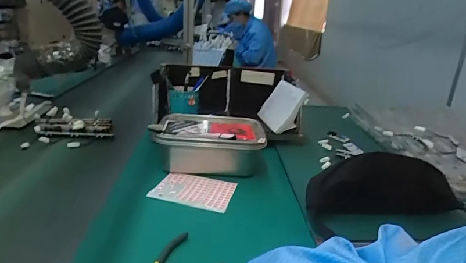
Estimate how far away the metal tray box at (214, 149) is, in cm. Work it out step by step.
Edge pixels: (152, 138), (266, 145)
Actual size ≈ 26.3 cm
Apparent size = √((266 - 152)² + (145 - 138)²) = 114 px
Focal length ≈ 330 px
Distance = focal length · actual size / apparent size = 330 · 26.3 / 114 = 76.1 cm
